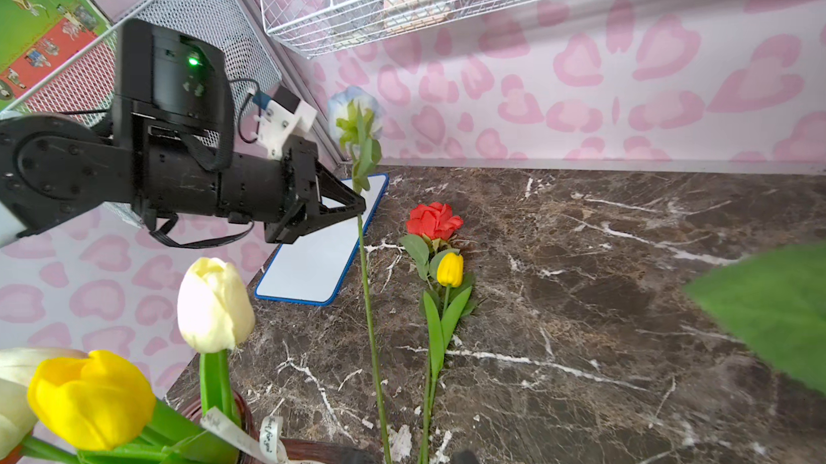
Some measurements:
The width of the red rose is 0.057 m.
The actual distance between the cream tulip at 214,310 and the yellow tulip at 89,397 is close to 0.054 m.
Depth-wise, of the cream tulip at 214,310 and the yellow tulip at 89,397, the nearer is the yellow tulip.
